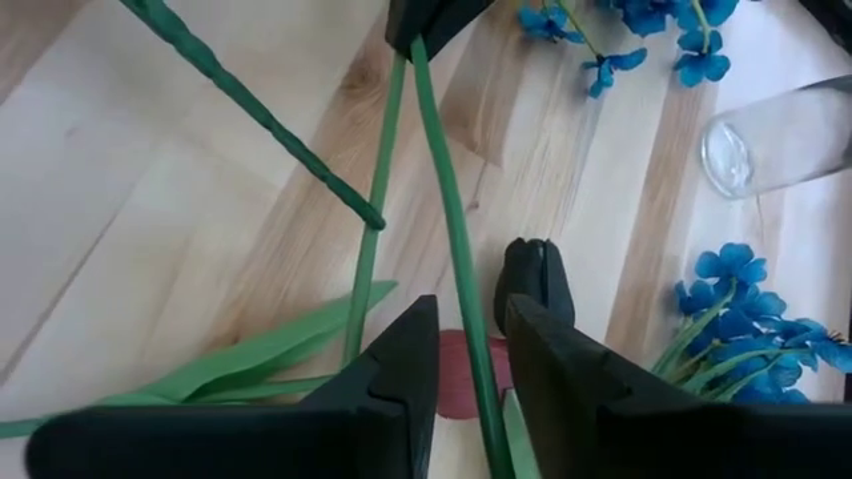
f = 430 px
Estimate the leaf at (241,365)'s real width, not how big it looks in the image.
About 0.6 in.
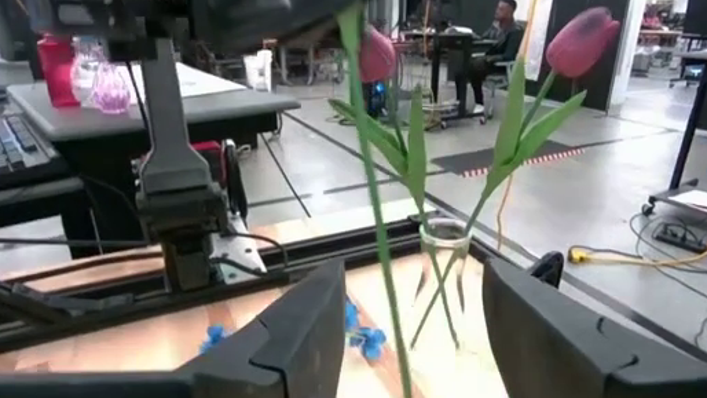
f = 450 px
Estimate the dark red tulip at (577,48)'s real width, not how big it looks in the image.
About 1.2 in.
